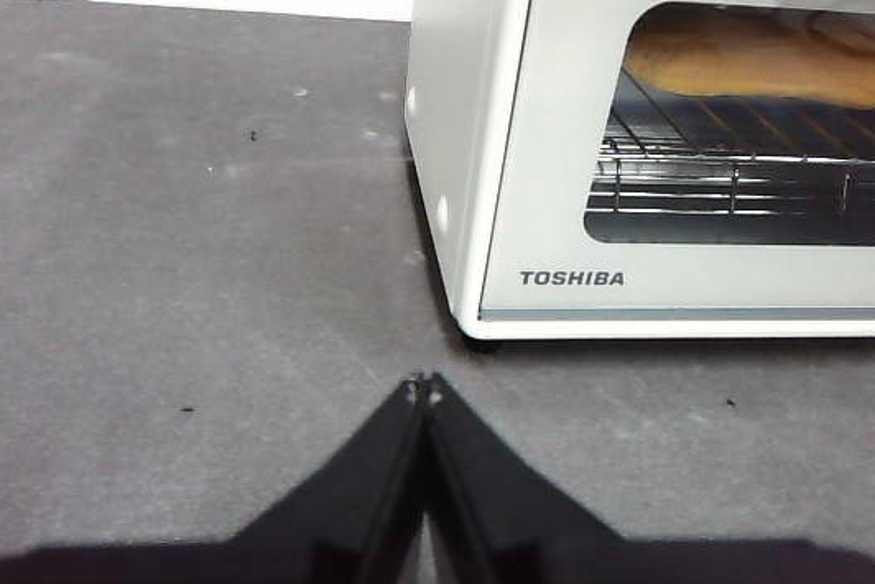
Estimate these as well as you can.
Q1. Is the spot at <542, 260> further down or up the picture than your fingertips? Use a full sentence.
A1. In the picture, the spot at <542, 260> appears further up.

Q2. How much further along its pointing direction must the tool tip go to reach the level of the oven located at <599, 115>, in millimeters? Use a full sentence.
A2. Depth-wise, along the approach, the oven located at <599, 115> lies in front of the fingers by 138 millimeters.

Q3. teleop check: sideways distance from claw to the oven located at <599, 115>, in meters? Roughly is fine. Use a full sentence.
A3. The sideways correction needed to align the end effector with the oven located at <599, 115> is 0.06 meters to the right.

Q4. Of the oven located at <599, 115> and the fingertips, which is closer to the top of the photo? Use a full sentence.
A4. The oven located at <599, 115> is nearer the top of the photo than the fingertips.

